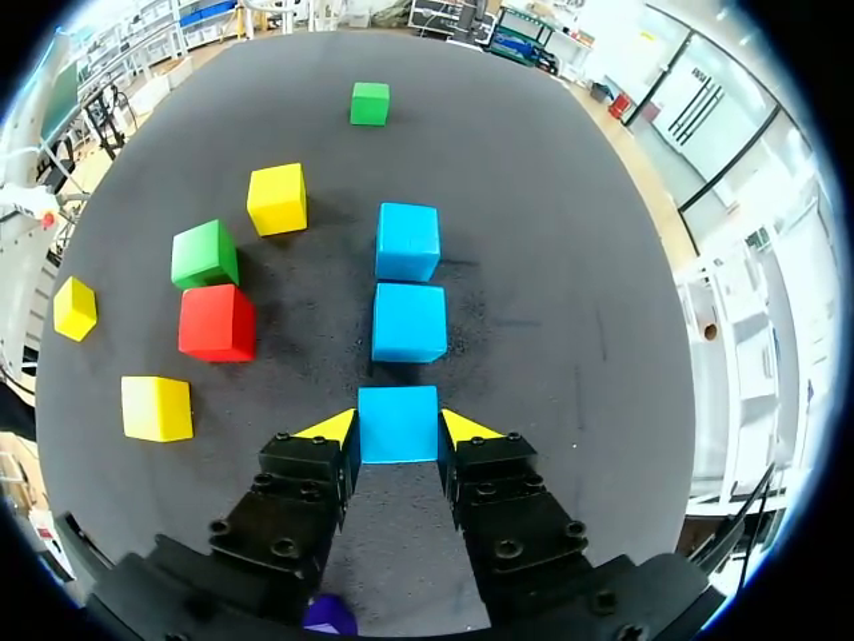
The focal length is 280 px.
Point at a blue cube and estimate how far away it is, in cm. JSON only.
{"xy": [407, 233], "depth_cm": 13.3}
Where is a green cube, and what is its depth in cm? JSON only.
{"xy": [203, 250], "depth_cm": 11.2}
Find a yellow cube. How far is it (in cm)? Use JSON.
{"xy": [276, 187], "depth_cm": 13.2}
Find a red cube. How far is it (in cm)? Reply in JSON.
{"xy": [218, 317], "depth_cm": 10.3}
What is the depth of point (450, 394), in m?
0.138
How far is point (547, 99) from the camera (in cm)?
29.8
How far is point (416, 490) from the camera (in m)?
0.118
